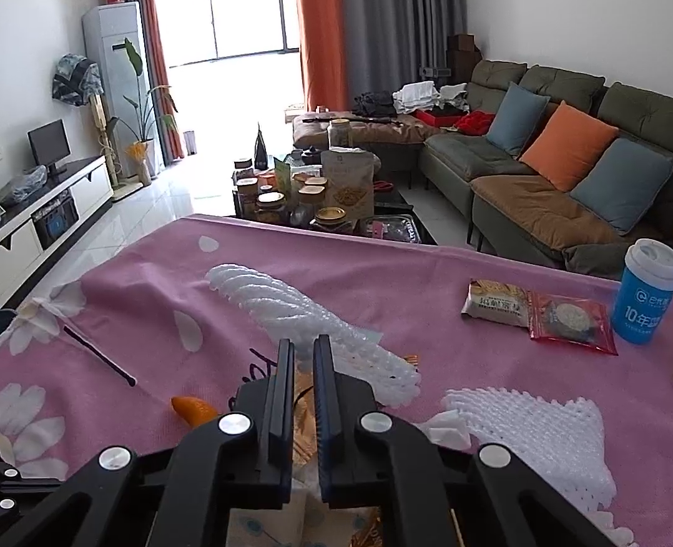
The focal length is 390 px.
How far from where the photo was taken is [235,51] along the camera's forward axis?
3.289 metres

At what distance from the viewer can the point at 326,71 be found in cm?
315.3

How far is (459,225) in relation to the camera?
6.450ft

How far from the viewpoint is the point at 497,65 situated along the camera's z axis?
2.247m

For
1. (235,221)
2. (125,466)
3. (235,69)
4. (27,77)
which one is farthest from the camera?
(235,69)

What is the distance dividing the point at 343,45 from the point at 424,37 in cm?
77.4

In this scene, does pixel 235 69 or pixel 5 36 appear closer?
pixel 5 36

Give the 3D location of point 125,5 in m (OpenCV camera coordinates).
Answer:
(-1.749, -2.293, 2.303)

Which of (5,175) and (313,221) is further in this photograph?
(5,175)

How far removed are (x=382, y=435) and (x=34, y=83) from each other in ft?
9.959

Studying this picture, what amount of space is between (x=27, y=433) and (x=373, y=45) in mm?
3688

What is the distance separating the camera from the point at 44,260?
1689mm

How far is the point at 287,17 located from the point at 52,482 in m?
3.978

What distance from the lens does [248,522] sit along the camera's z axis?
119 millimetres

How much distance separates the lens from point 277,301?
15.5 cm

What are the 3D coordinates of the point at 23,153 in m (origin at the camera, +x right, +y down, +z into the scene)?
(-2.030, -0.769, 1.792)

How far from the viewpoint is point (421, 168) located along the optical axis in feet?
7.459
